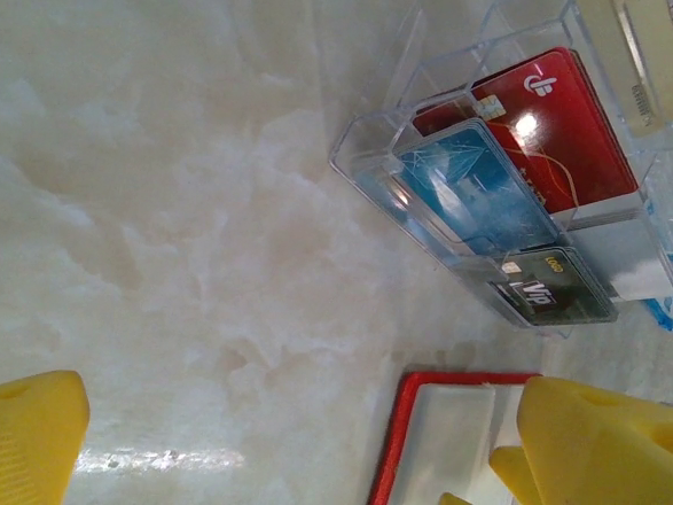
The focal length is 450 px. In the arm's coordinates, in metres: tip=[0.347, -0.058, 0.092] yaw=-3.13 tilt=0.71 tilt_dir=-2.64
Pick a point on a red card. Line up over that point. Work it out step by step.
Red card: pixel (539, 106)
Where the gripper would land: (164, 305)
Offset right in the picture ~ 0.114 m
Offset up in the picture ~ 0.071 m
Picture right, in the arm's axes = (cos(yaw), sin(yaw)) = (cos(-3.13), sin(-3.13)) = (-1.000, -0.012)
Picture up, in the arm's axes = (-sin(yaw), cos(yaw)) = (0.012, -1.000)
Move = offset right * picture right + offset up * picture up = 0.114 * (-1.000, -0.012) + 0.071 * (0.012, -1.000) = (-0.113, -0.072) m
Goal = tip + move = (0.347, -0.058) + (-0.113, -0.072) = (0.234, -0.130) m
Distance to move = sqrt((-0.113)**2 + (-0.072)**2) = 0.134 m
Lined up before moving (within 0.02 m)? 0.134 >= 0.02, so no
